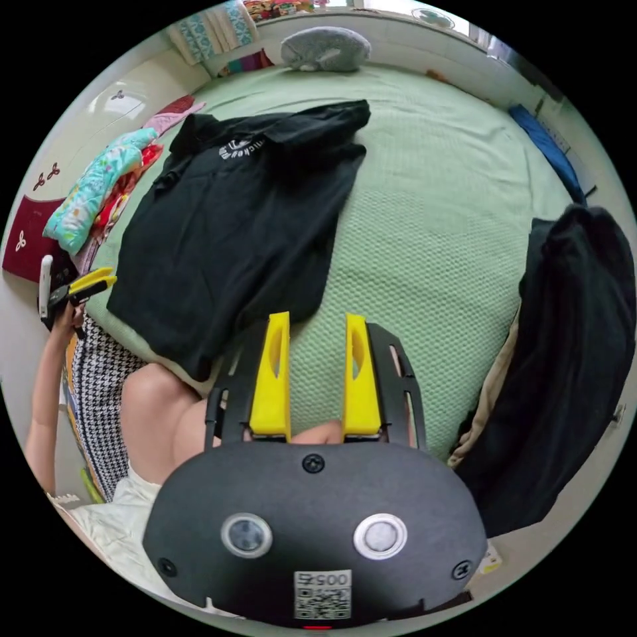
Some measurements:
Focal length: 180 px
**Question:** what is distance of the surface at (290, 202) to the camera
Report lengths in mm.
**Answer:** It's about 251 mm away.

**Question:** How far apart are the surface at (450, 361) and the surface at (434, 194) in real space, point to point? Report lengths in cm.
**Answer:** Best guess: 25.2 cm.

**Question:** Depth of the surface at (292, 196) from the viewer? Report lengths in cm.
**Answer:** It's about 25.2 cm away.

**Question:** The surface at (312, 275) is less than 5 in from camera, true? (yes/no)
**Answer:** no

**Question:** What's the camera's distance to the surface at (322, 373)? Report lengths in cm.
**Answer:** Approximately 21.4 cm.

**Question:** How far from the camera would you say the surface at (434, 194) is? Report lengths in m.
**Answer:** It's 0.217 m away.

